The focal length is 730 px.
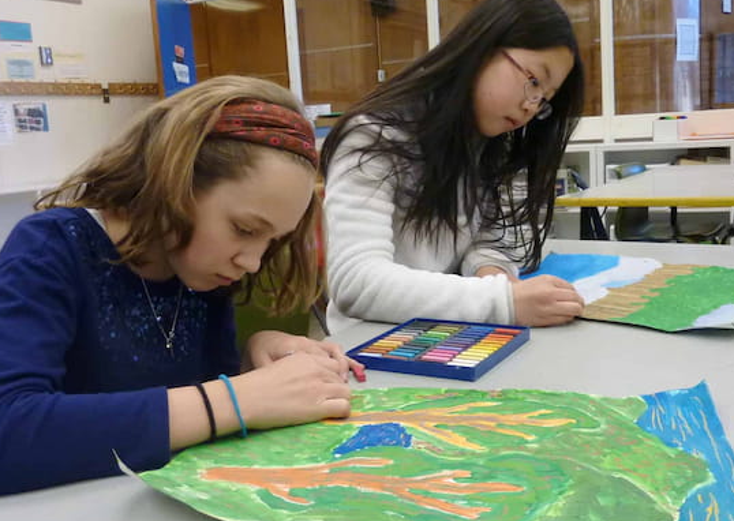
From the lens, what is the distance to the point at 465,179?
1.36 m

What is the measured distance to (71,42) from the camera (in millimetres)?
4595

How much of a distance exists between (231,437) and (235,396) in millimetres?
38

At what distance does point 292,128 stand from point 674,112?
4500 millimetres

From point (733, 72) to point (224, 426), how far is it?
4.83 metres

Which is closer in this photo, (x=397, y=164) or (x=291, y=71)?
(x=397, y=164)

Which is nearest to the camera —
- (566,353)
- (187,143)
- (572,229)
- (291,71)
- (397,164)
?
(187,143)

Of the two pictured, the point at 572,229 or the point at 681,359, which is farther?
the point at 572,229

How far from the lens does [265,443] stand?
645 millimetres

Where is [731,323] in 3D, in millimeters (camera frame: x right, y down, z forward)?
(468, 81, 939)

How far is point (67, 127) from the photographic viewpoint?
14.9 feet

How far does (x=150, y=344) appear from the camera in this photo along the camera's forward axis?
89 centimetres

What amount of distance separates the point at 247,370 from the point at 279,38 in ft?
16.3

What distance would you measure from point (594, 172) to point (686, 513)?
14.3 feet

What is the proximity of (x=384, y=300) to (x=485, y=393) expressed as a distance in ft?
1.15

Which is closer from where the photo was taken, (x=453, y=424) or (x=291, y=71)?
(x=453, y=424)

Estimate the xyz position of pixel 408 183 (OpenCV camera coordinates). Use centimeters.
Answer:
(7, -13, 126)

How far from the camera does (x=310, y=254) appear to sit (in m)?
1.00

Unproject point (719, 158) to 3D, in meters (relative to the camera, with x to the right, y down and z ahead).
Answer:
(2.07, -0.60, 4.30)

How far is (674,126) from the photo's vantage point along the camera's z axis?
451 cm

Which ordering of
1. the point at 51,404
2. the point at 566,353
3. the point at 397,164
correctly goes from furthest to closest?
the point at 397,164 → the point at 566,353 → the point at 51,404

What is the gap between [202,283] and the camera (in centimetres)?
83

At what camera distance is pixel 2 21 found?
4.19 meters
